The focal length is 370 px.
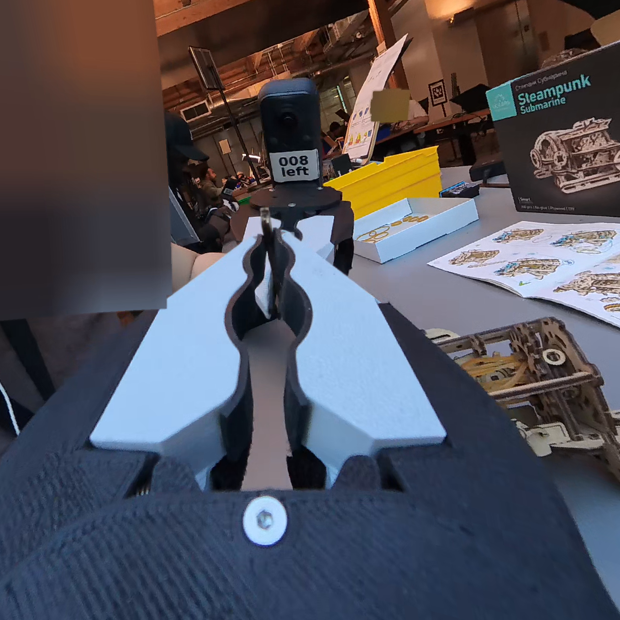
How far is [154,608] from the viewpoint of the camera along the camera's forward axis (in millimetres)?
46

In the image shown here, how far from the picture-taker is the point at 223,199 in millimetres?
2386

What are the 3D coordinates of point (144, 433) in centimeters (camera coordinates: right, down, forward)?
(-3.0, 2.1, 6.6)

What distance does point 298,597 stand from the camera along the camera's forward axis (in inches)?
1.90

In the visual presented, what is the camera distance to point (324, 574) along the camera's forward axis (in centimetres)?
5.0

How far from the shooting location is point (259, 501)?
0.06m

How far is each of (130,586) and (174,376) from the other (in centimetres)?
3.5

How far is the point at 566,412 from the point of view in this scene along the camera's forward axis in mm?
176

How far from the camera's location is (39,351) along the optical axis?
25.8cm

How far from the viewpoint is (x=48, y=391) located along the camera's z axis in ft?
0.84

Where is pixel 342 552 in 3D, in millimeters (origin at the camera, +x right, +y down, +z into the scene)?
(3, 30, 52)

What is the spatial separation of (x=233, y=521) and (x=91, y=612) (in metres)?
0.02

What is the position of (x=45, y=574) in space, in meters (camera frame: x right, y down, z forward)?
(-0.033, 0.032, 0.046)

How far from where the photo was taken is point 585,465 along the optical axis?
208mm
